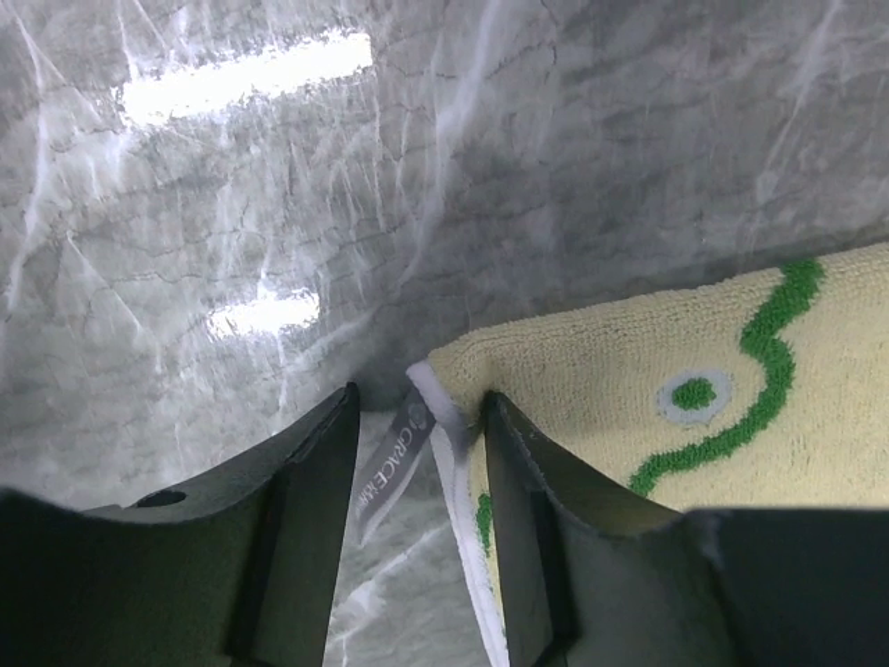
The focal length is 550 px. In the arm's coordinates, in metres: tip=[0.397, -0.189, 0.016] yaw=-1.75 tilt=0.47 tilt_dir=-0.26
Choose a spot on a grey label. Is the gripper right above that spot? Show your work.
Grey label: pixel (386, 473)
Where the gripper would land: (421, 401)
Offset right in the picture ≈ -0.010 m
Offset up in the picture ≈ -0.026 m
Picture right, in the arm's axes = (cos(yaw), sin(yaw)) = (cos(-1.75), sin(-1.75)) = (-0.178, -0.984)
Picture up, in the arm's axes = (-sin(yaw), cos(yaw)) = (0.984, -0.178)
Move = offset right * picture right + offset up * picture up = -0.010 * (-0.178, -0.984) + (-0.026) * (0.984, -0.178) = (-0.024, 0.014) m
Goal = tip + move = (0.397, -0.189) + (-0.024, 0.014) = (0.373, -0.175) m
Distance to move = sqrt((-0.024)^2 + 0.014^2) = 0.028 m
Lined up (within 0.02 m)? 0.028 >= 0.02, so no
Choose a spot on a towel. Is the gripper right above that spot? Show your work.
Towel: pixel (736, 392)
Where the gripper would land: (421, 401)
Offset right in the picture ≈ 0.087 m
Offset up in the picture ≈ 0.004 m
Picture right, in the arm's axes = (cos(yaw), sin(yaw)) = (cos(-1.75), sin(-1.75)) = (-0.178, -0.984)
Picture up, in the arm's axes = (-sin(yaw), cos(yaw)) = (0.984, -0.178)
Move = offset right * picture right + offset up * picture up = 0.087 * (-0.178, -0.984) + 0.004 * (0.984, -0.178) = (-0.012, -0.086) m
Goal = tip + move = (0.397, -0.189) + (-0.012, -0.086) = (0.385, -0.275) m
Distance to move = sqrt((-0.012)^2 + (-0.086)^2) = 0.087 m
Lined up (within 0.02 m)? 0.087 >= 0.02, so no
